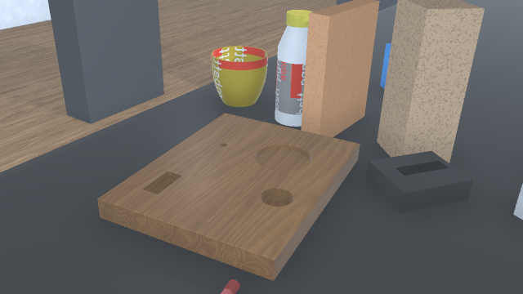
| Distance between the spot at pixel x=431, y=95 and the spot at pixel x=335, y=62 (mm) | 100 |
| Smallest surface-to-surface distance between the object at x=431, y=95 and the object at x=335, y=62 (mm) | 43 |
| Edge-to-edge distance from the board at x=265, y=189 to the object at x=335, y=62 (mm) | 6 |
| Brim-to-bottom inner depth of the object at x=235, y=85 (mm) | 57 |
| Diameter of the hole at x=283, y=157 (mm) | 54 |
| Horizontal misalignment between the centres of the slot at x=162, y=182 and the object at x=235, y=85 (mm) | 246 |
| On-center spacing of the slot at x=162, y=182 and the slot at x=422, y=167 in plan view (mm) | 235 |
